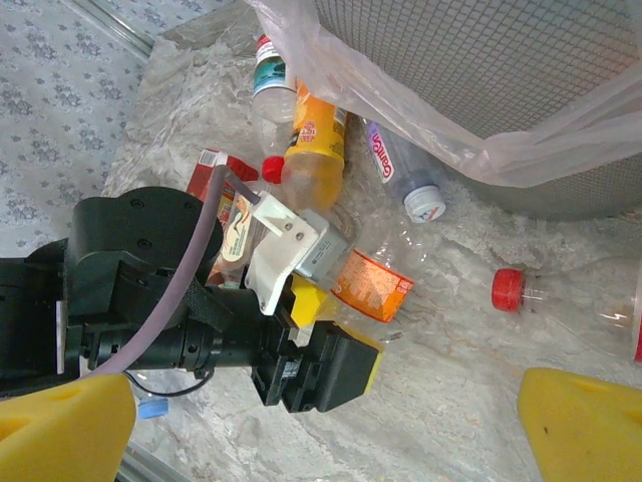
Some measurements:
Q1. To tow the yellow bottle at (313, 170) farther from the white cap at (424, 203), which way should the robot drag it, left or right?
A1. left

Q2. Cropping away the half of the image without the white cap at (424, 203), which half would be kept, right or left?
A2. right

